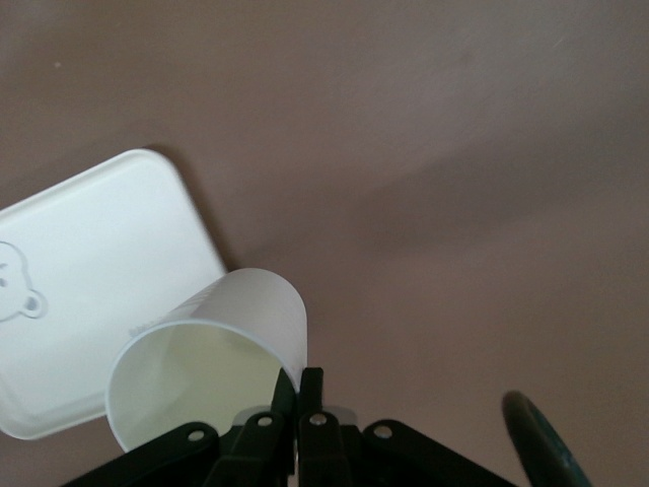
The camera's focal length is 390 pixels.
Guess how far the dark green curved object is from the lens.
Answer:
Approx. 4.1in.
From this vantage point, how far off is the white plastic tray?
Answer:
Approx. 14.3in.
